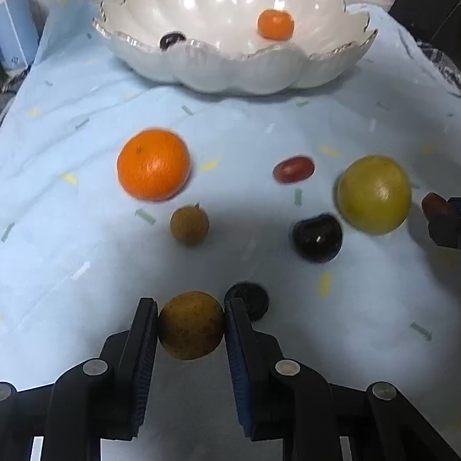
Which side is the blue cloth at 55,262 on compared to the small orange fruit at 155,163 in the image, right or left? Answer: left
Judging by the photo, is the blue cloth at 55,262 more to the left or more to the right than the scalloped white bowl at 221,56? Answer: left
Which side of the image would the speckled yellow-brown fruit at 192,317 move toward on its way to the blue cloth at 55,262, the left or the right? Answer: left
The small orange fruit at 155,163 narrower than 8 centimetres? Answer: yep
Relative to the photo, should the blue cloth at 55,262 be pushed down or up so it arrives at the small orange fruit at 155,163? Answer: up
